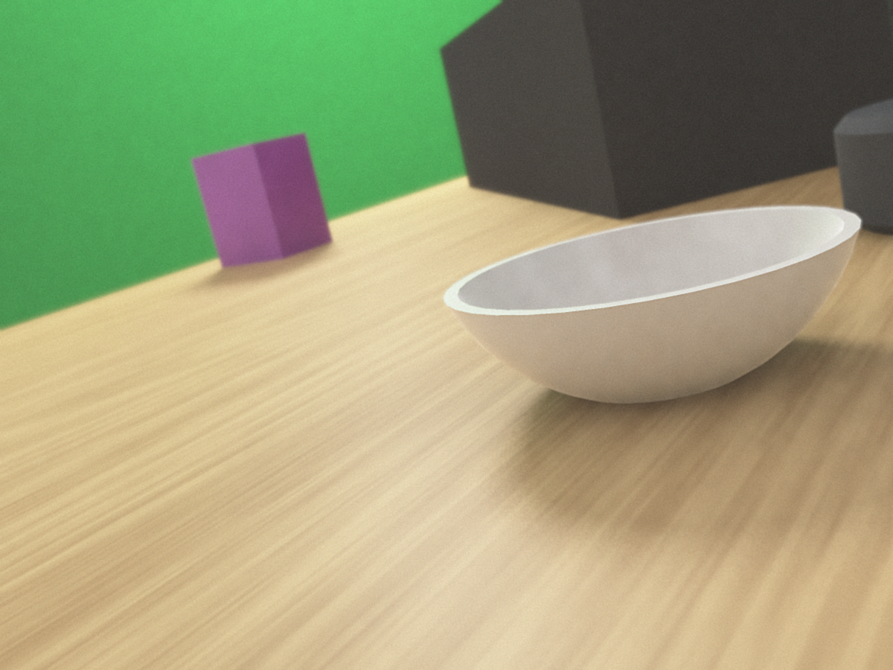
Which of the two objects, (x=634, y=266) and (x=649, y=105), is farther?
(x=649, y=105)

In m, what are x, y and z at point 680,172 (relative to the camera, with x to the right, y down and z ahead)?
(0.107, -0.075, 0.422)

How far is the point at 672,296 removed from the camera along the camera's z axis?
15.3 cm

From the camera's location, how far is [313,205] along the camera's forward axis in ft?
1.999

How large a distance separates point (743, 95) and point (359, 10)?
8.196 ft

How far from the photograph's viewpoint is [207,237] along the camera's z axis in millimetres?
2886

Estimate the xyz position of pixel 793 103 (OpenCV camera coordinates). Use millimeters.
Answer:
(160, -107, 424)

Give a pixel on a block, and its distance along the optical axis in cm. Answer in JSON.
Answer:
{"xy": [263, 200], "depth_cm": 57.9}

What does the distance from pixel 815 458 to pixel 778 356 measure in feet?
0.176

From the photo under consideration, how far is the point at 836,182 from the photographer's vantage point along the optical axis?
0.389 metres

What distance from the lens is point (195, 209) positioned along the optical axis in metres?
2.865

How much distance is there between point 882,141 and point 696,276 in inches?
3.32

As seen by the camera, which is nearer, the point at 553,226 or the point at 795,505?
the point at 795,505

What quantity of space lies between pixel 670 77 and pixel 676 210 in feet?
0.196

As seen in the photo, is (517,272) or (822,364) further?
(517,272)

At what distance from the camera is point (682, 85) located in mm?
415

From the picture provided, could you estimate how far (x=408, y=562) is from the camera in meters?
0.138

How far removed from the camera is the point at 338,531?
0.510 ft
